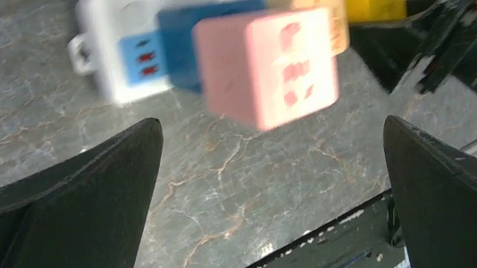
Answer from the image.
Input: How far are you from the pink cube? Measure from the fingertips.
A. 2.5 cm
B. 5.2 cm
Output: B. 5.2 cm
